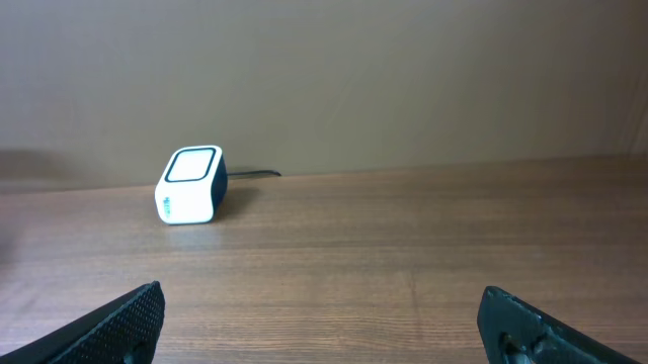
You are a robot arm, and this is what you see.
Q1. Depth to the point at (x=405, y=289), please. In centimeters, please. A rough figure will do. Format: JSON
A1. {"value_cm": 35}

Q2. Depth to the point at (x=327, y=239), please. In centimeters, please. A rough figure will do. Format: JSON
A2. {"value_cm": 44}

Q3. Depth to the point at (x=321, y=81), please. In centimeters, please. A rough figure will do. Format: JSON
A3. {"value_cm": 56}

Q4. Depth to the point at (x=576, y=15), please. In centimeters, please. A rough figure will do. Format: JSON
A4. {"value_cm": 49}

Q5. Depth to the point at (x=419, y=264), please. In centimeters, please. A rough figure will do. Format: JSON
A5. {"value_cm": 38}

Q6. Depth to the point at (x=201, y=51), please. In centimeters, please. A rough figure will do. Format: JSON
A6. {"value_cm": 55}

